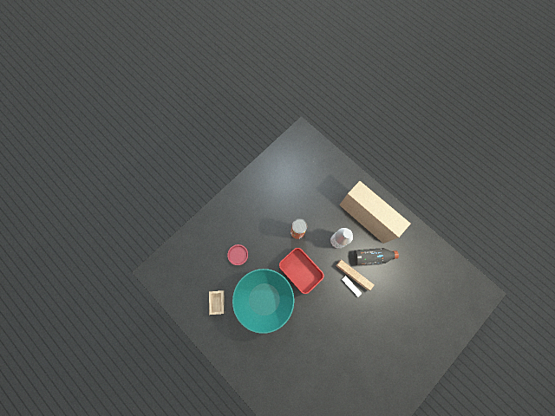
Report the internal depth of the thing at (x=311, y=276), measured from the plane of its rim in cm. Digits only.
4.4
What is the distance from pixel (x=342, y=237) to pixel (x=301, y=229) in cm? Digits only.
14.3
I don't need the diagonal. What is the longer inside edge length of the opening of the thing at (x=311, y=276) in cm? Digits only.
14.2
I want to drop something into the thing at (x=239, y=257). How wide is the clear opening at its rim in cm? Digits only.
7.1
